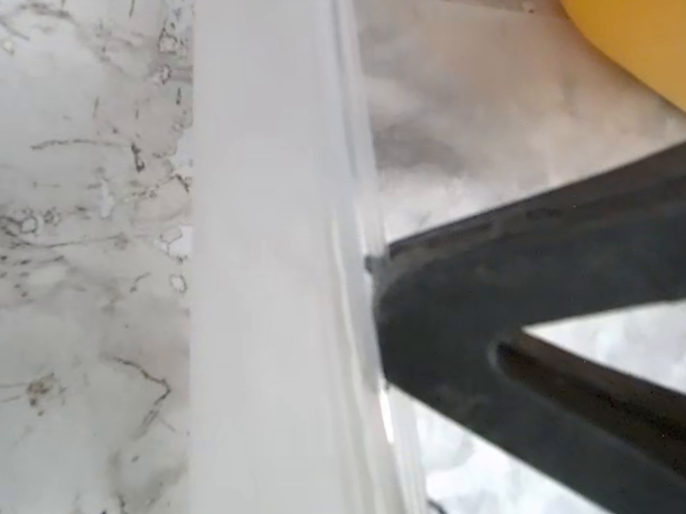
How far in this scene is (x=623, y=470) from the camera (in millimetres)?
88

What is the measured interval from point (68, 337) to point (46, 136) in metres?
0.04

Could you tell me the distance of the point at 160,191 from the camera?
0.15m

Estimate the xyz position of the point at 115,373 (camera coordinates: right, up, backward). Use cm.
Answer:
(-5.0, -2.3, -14.1)

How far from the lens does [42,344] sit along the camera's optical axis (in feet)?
0.43

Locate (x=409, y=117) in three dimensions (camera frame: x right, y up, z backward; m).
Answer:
(0.018, 0.038, -0.188)

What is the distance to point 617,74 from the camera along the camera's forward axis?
0.785ft

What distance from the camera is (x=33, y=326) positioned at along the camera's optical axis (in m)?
0.13

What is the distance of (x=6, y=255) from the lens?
0.13 m

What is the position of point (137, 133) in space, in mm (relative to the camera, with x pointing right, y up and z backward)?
(-48, 27, -144)

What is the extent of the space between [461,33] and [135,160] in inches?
4.33

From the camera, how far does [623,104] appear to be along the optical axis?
0.24 m

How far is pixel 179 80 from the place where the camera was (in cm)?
15.0

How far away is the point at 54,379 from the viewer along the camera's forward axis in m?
0.13
